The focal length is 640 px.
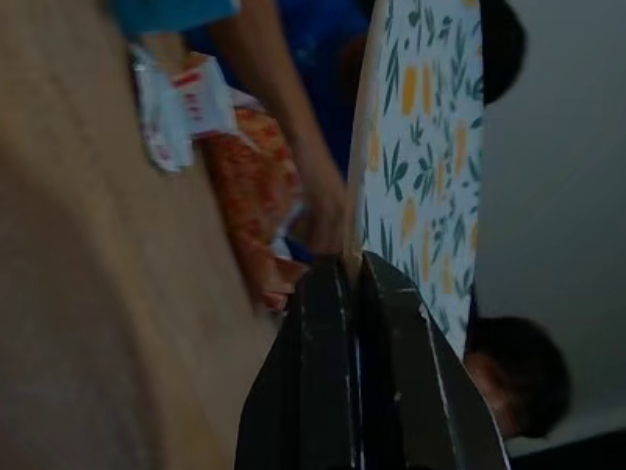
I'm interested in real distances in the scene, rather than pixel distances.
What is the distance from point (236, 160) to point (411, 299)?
1.600 ft

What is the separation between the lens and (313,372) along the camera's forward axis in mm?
78

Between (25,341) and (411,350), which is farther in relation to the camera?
(25,341)

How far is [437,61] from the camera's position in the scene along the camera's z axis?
0.585 feet

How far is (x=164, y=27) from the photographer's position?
39.6 cm

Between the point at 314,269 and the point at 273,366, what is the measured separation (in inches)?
0.83

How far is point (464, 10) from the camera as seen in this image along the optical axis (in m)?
0.19

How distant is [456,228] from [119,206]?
0.555ft

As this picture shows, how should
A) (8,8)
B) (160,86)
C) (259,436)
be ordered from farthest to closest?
(160,86) → (8,8) → (259,436)

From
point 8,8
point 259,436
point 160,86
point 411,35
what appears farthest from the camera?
point 160,86

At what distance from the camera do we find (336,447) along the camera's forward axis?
0.226 feet

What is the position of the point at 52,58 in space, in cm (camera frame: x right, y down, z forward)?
(-11.5, -7.8, 27.1)

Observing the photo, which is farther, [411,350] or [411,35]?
[411,35]

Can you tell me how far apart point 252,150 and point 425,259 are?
400 mm

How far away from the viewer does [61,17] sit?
29.5 cm

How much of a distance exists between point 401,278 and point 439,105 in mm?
105

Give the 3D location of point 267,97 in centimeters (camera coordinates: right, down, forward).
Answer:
(-4.7, -14.3, 64.5)

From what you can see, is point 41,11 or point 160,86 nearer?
point 41,11

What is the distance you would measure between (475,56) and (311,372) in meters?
0.17

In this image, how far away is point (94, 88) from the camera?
319 millimetres

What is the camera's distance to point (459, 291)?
224 mm

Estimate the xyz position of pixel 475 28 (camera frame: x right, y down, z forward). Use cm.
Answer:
(5.4, -6.9, 20.6)

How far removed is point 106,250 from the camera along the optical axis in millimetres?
271
